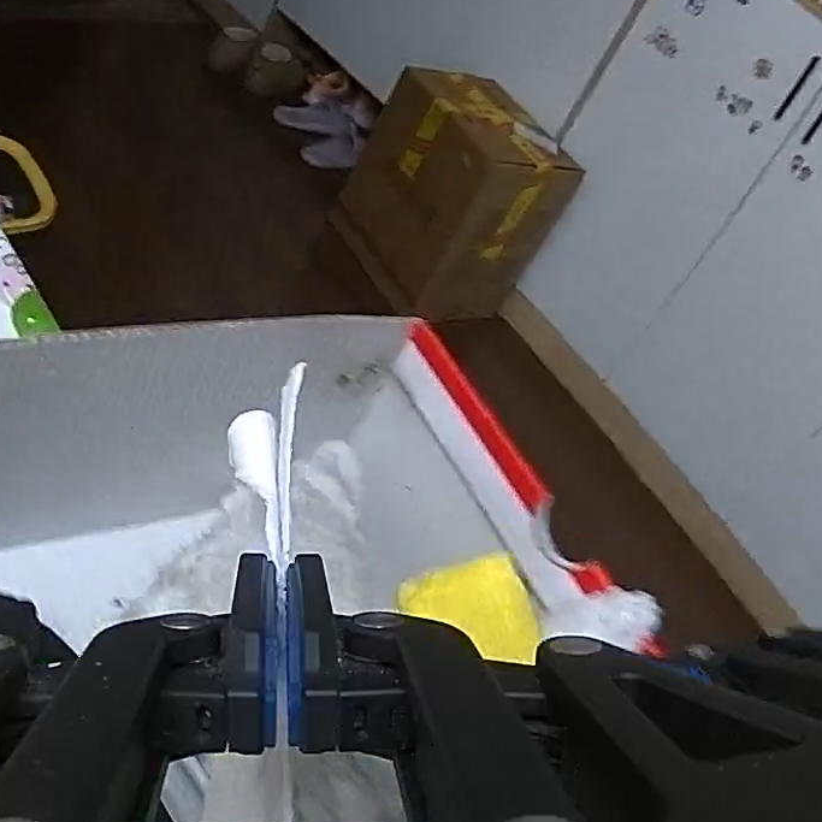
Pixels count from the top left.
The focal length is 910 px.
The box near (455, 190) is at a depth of 66 in.
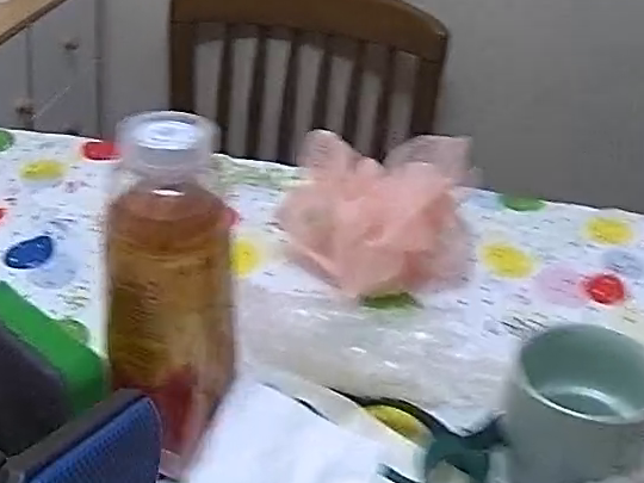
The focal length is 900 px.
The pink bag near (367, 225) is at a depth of 24 in.
